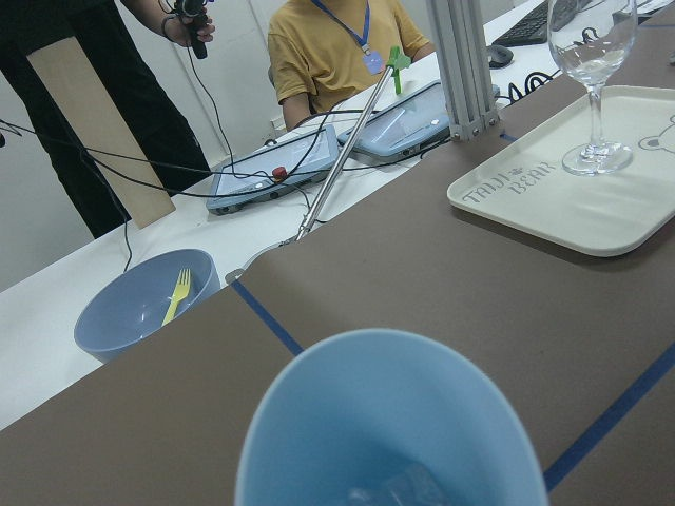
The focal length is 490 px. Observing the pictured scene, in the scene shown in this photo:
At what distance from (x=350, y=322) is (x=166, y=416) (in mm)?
186

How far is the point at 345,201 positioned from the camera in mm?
867

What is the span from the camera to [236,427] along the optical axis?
0.403 metres

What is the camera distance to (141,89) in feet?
4.388

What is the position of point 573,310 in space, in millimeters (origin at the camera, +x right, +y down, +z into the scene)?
(185, 43, 386)

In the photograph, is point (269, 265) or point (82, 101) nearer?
point (269, 265)

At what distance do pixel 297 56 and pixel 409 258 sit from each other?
1.241 m

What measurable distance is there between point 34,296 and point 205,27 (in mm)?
731

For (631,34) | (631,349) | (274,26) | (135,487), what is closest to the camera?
(631,349)

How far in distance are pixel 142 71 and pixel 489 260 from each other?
1.226 meters

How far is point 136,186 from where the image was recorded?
104.8 centimetres

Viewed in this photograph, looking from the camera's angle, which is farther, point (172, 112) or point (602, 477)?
point (172, 112)

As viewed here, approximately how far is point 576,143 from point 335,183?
1.502 feet

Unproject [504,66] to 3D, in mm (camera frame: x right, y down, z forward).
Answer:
(389, -442, 1145)

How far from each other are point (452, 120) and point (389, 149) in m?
0.256

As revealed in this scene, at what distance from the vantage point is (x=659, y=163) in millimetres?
497

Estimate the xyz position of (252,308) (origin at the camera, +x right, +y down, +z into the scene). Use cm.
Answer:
(-9.2, 5.6, 52.7)

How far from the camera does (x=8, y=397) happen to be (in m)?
0.733

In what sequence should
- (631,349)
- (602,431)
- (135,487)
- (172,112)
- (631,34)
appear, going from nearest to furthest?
(602,431) < (631,349) < (135,487) < (631,34) < (172,112)

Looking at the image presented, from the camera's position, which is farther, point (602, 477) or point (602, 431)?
point (602, 431)

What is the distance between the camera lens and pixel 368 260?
20.76 inches

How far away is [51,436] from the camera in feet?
1.538

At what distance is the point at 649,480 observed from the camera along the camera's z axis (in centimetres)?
27.3
